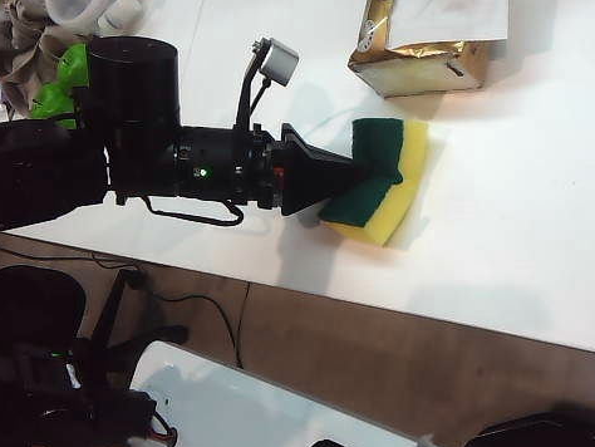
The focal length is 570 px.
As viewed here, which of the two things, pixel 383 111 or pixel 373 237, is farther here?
pixel 383 111

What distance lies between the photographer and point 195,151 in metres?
0.430

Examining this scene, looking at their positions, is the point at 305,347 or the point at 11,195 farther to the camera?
the point at 305,347

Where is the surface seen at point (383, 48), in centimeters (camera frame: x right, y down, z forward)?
(6.4, -13.0, 42.2)

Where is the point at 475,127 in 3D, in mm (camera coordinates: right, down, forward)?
(133, -72, 419)

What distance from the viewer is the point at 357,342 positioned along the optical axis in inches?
56.98

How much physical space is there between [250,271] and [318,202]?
13.0 centimetres

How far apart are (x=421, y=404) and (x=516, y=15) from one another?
1.032m

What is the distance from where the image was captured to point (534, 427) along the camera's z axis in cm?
101.8

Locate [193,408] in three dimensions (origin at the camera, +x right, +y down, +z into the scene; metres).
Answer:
(-0.100, 0.179, 0.563)

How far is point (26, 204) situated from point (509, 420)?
1034 millimetres

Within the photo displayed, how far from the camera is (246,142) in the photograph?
1.411ft

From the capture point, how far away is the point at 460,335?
125.2 cm

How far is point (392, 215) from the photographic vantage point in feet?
1.439

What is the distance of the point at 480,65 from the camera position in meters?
0.411

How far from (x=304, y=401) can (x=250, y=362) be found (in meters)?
1.274

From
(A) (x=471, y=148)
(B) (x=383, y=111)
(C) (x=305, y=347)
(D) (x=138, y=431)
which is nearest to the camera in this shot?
(A) (x=471, y=148)

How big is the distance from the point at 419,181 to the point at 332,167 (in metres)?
0.070

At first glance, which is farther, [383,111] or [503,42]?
[383,111]

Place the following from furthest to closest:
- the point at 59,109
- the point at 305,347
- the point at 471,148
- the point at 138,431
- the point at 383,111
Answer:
the point at 305,347
the point at 59,109
the point at 138,431
the point at 383,111
the point at 471,148

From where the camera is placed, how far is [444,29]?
396 millimetres

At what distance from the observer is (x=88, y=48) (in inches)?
15.72

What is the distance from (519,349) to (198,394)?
2.673 ft
